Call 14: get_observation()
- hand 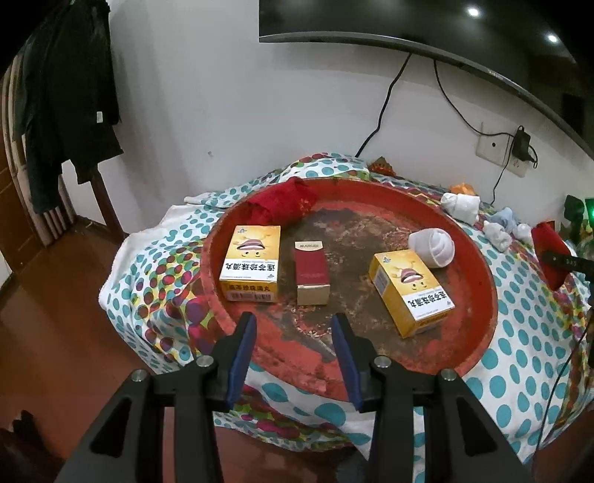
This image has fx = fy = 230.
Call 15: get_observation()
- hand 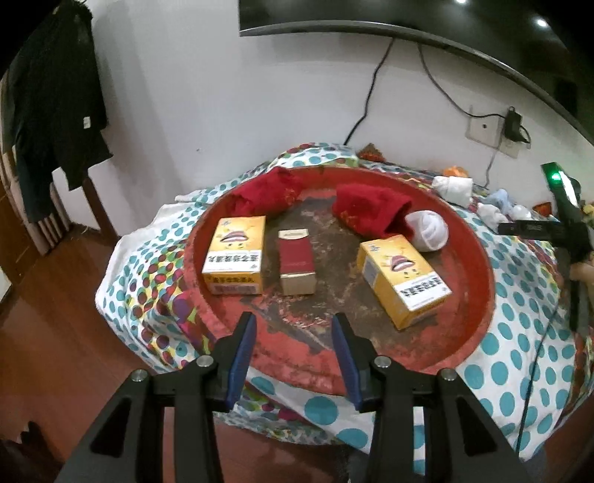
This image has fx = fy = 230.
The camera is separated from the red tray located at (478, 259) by 191 mm.
